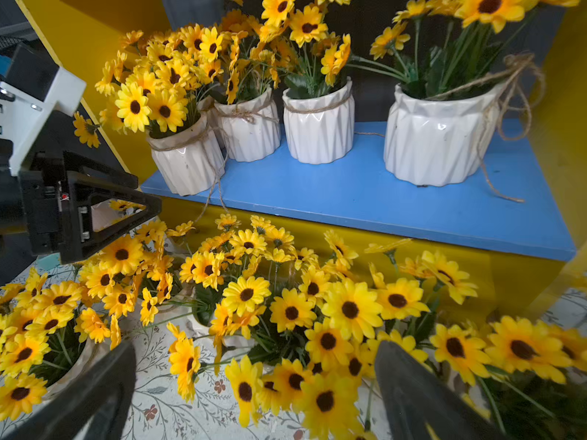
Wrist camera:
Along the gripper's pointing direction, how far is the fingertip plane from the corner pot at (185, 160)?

255 millimetres

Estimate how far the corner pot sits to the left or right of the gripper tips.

left by 99 millimetres

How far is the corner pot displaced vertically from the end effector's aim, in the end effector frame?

up by 5 millimetres

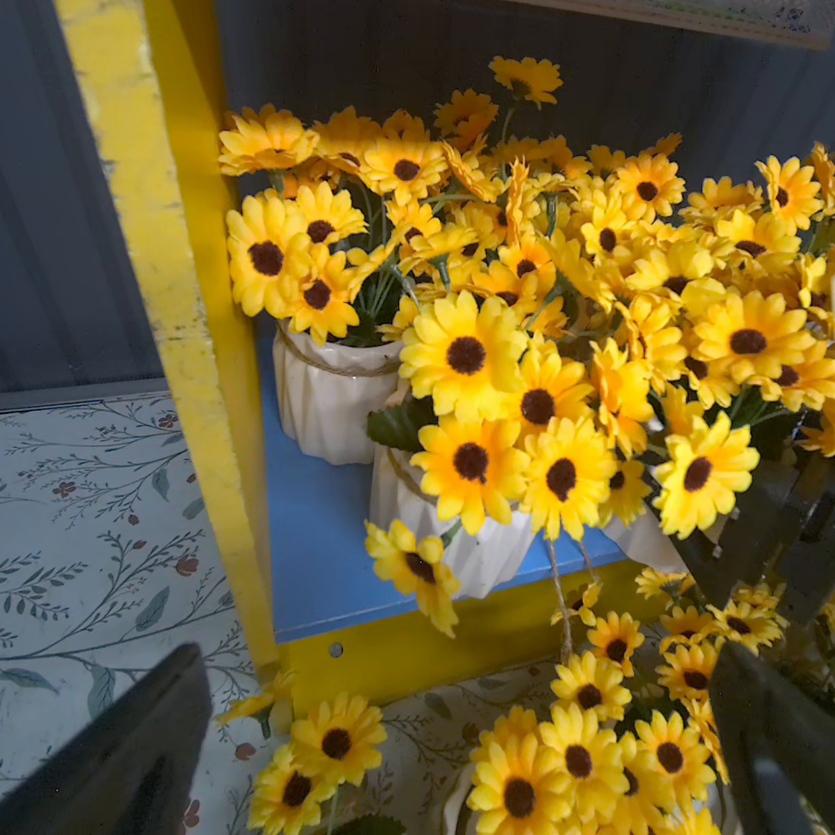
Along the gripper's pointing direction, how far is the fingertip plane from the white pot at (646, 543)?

149 millimetres

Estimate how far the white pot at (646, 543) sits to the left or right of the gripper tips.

right by 103 millimetres

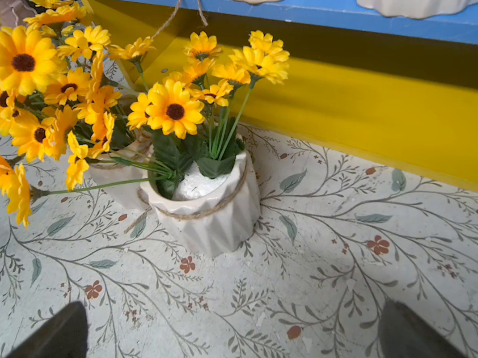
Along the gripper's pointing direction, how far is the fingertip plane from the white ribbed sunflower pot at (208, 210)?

114 millimetres

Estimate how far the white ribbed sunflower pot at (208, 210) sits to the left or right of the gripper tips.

left by 24 millimetres

